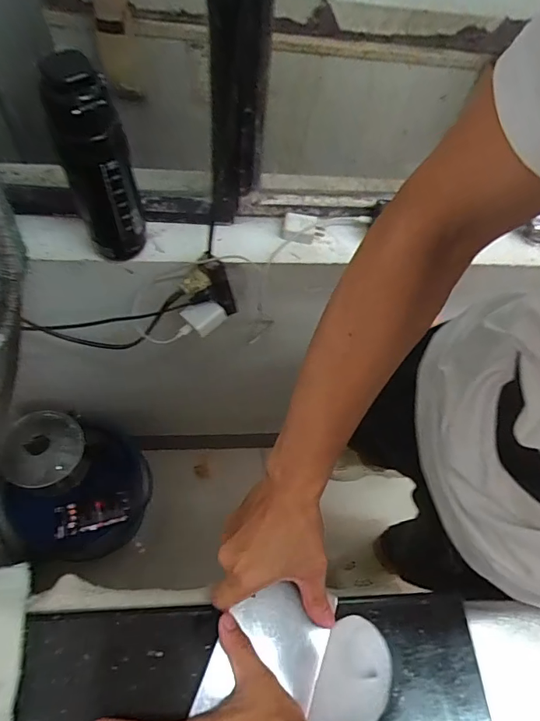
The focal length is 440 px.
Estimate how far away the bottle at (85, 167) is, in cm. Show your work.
Endpoints: (57, 51), (133, 258)
Actual size: about 27.3 cm
Size in pixels = sqrt((133 - 57)^2 + (258 - 51)^2) = 221 px
Depth = focal length * actual size / size in pixels = 440 * 27.3 / 221 = 54.4 cm
